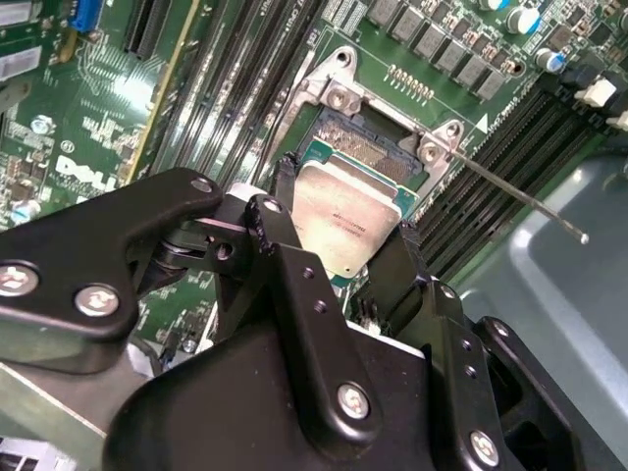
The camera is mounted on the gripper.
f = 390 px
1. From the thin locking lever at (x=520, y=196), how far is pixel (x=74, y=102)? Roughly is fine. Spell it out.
seven inches
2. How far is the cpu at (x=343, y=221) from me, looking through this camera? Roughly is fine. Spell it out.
six inches
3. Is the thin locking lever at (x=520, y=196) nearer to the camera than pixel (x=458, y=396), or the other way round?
pixel (x=458, y=396)
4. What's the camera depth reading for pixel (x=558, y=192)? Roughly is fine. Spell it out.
seven inches
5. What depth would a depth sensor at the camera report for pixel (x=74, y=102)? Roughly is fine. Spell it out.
six inches
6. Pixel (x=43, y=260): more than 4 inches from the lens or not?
no
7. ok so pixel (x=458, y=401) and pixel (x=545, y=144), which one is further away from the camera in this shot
pixel (x=545, y=144)
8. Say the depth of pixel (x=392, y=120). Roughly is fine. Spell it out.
six inches
